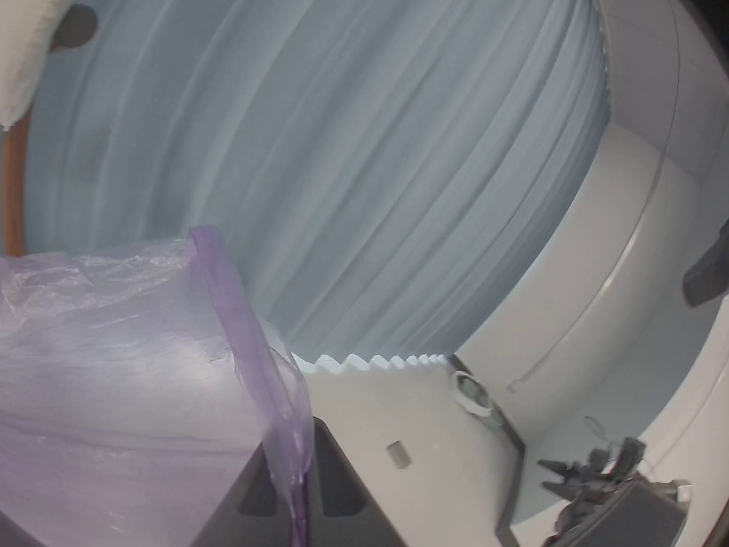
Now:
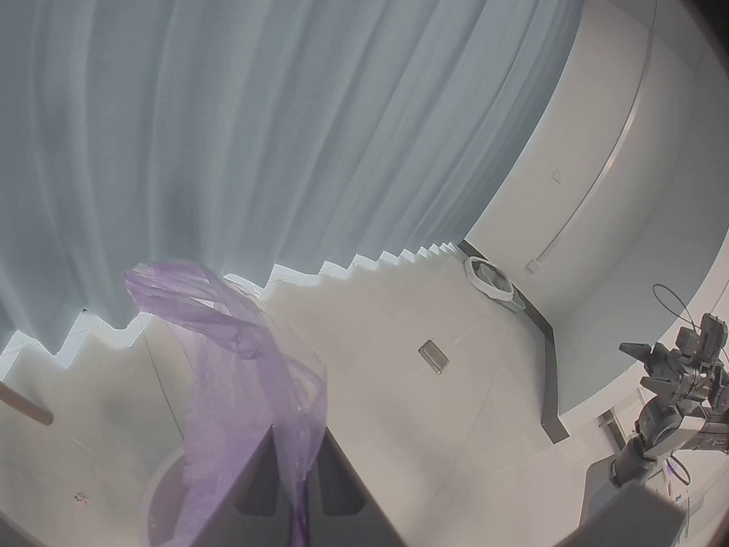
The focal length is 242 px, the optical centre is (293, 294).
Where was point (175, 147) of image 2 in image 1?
[241, 250]
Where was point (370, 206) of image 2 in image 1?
[371, 318]
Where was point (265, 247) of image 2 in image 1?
[282, 332]
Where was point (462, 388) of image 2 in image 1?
[420, 487]
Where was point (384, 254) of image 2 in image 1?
[376, 357]
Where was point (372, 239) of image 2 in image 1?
[369, 342]
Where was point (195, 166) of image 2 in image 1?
[252, 270]
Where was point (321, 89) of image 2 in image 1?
[353, 235]
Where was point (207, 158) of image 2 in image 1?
[262, 269]
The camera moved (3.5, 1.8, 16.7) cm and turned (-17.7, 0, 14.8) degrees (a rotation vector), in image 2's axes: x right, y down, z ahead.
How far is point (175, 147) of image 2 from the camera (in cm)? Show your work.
Match in image 1: (241, 250)
Lens distortion: too large to triangulate
Depth ≈ 36.3 cm
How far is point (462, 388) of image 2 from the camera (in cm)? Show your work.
Match in image 1: (420, 487)
Lens distortion: too large to triangulate
Depth ≈ 74.1 cm
